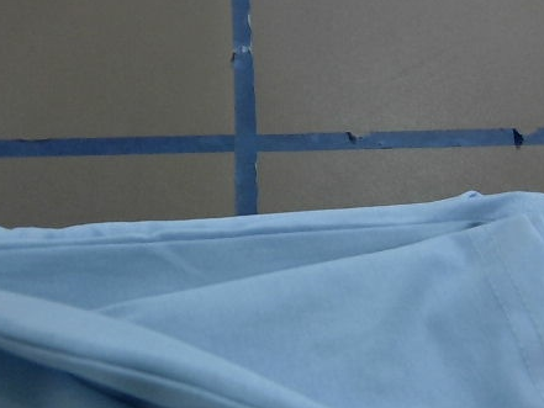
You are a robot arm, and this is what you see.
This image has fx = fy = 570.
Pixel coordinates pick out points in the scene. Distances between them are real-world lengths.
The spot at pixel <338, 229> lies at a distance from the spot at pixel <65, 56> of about 6.6 inches.
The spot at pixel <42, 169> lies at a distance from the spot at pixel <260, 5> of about 5.8 inches.
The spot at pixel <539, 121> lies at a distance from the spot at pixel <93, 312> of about 8.6 inches.
